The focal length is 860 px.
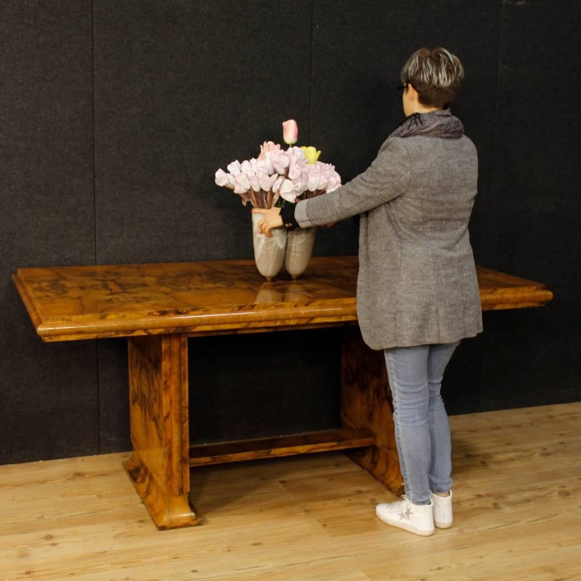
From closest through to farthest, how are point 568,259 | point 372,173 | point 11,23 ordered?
point 372,173 < point 11,23 < point 568,259

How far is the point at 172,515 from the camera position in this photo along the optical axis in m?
2.73

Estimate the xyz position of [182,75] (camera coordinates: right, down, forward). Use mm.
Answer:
(-399, -798, 3186)

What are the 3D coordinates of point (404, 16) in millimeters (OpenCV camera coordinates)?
(463, -1108, 3471)

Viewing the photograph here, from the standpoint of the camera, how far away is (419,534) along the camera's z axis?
107 inches

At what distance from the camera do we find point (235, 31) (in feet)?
10.6

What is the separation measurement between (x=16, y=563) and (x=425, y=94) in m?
1.79

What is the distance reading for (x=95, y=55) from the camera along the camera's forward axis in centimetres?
306

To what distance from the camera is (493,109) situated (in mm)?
3730

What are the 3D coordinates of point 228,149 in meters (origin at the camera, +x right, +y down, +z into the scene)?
(-0.24, -0.54, 3.29)

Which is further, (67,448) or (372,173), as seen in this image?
(67,448)

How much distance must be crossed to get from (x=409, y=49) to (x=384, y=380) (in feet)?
4.56

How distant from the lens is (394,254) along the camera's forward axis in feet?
8.23

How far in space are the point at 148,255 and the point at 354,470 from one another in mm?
1125

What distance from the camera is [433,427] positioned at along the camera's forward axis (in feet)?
9.05

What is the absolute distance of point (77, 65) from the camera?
10.0 feet

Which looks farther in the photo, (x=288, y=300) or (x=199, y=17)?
(x=199, y=17)

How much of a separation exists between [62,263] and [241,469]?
1.01 meters

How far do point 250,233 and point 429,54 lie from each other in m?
1.17

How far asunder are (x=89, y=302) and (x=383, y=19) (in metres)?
1.75

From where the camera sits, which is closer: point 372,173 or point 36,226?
point 372,173

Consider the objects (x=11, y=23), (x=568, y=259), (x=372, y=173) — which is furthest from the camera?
(x=568, y=259)

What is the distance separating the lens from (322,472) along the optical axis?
3191mm
